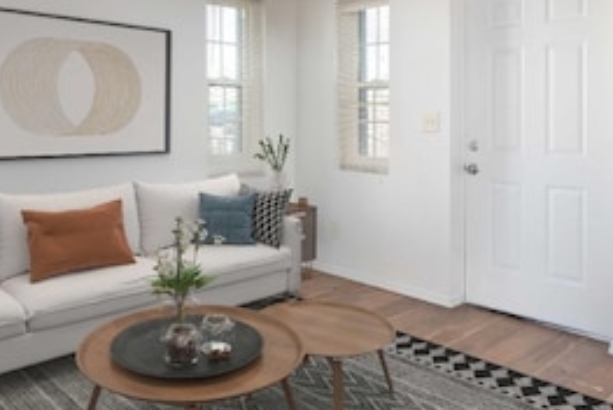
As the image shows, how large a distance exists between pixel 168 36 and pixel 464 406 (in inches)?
120

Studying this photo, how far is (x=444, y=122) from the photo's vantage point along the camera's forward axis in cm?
418

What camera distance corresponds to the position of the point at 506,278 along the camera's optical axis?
4161 millimetres

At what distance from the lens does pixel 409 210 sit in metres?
4.50

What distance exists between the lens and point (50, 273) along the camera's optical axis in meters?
3.41

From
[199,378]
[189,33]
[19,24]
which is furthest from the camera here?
[189,33]

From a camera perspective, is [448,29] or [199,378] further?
[448,29]

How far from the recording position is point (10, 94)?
145 inches

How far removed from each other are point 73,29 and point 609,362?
3688 mm

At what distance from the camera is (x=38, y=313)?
3.13 m

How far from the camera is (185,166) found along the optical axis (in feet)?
15.1

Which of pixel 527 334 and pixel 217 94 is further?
pixel 217 94

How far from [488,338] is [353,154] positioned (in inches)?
71.4

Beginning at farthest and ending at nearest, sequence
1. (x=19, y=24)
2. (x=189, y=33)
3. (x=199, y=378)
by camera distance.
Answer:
(x=189, y=33) → (x=19, y=24) → (x=199, y=378)

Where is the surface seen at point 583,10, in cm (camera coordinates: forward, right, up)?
(353, 167, 118)

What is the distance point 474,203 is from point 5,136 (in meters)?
3.01

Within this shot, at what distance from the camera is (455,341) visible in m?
3.69

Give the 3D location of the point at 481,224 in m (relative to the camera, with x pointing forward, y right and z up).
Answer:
(4.25, 1.20, -0.11)

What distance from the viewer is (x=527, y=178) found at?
3.97 meters

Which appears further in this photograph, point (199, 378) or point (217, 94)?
point (217, 94)

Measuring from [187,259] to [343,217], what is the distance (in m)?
1.65

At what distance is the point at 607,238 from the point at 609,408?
3.66 ft

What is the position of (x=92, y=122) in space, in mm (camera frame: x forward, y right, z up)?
(4059, -1381, 562)
